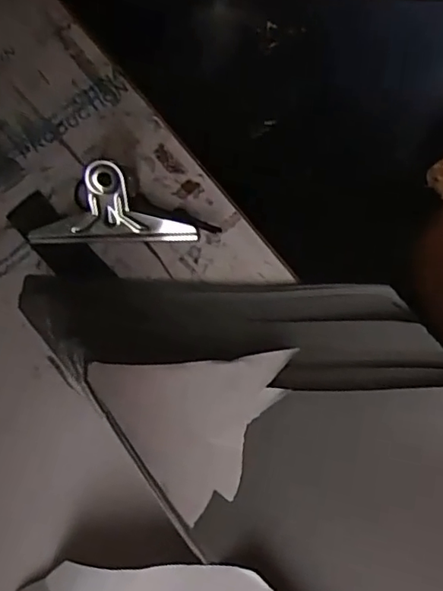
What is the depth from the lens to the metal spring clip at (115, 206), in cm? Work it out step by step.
Opposite edges: (28, 234), (199, 233)
True span across the view ≈ 15.1 cm
Apparent span = √((199 - 28)² + (234 - 233)²) = 171 px
Focal length ≈ 560 px
Distance from the camera = focal length · true span / apparent span = 560 · 15.1 / 171 = 49.5 cm
